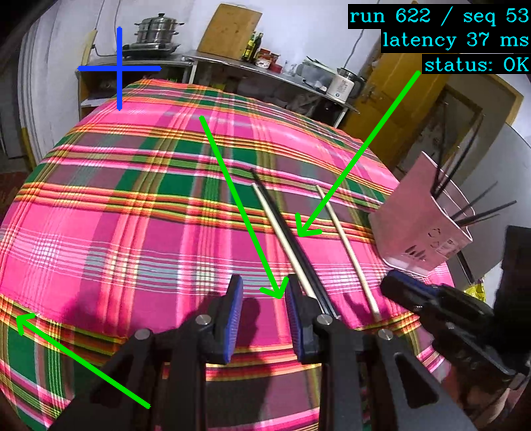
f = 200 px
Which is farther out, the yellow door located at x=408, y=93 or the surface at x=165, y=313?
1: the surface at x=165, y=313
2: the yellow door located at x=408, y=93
2
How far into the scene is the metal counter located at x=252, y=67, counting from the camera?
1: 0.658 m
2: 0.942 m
2
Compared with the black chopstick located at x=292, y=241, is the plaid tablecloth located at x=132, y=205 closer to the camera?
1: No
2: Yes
2
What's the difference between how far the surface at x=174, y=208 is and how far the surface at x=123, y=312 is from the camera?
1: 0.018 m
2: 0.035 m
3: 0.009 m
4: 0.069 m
4
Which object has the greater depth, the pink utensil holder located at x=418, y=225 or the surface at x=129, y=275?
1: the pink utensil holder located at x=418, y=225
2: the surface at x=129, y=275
1
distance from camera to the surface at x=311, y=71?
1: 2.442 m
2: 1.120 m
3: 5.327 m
2
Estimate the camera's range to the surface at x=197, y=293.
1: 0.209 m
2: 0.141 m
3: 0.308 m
2
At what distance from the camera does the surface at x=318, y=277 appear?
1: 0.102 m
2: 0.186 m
2
